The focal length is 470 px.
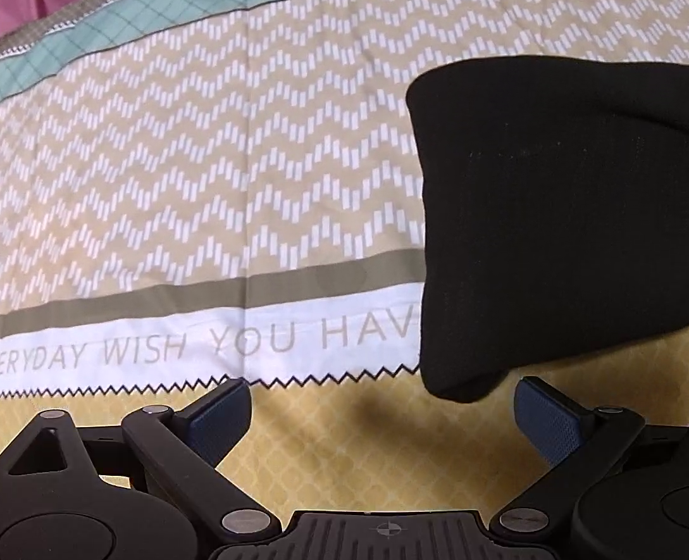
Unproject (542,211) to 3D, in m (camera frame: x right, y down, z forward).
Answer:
(0.094, -0.032, 0.209)

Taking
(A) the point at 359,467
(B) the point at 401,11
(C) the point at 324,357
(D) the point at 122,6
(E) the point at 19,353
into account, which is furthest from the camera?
(D) the point at 122,6

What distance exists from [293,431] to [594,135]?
0.218m

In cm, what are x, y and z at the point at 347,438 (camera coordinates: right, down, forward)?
(0.1, 7.9, 22.7)

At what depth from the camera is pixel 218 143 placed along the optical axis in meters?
0.340

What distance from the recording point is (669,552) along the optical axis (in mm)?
42

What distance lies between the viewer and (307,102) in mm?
335

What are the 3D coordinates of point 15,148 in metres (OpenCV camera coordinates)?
(-0.351, -0.134, 0.395)

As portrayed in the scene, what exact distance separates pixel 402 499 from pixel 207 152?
27.3 cm

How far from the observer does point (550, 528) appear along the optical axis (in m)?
0.059

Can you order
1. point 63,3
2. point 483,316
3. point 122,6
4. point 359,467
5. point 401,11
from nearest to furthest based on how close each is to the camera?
point 483,316, point 359,467, point 401,11, point 122,6, point 63,3

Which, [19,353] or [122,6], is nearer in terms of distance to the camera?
[19,353]

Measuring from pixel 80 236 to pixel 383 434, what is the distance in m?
0.280

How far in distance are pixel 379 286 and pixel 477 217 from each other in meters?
0.072

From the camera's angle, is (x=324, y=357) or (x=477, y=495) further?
(x=324, y=357)

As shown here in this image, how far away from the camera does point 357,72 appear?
0.331 m

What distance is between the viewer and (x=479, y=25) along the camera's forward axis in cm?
31.7

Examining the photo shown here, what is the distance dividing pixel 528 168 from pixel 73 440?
0.215 m

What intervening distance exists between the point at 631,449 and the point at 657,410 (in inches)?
5.89

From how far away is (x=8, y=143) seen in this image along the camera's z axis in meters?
0.405

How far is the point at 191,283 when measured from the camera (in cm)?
29.5

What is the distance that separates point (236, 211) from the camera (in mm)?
312

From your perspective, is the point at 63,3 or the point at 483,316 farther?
the point at 63,3
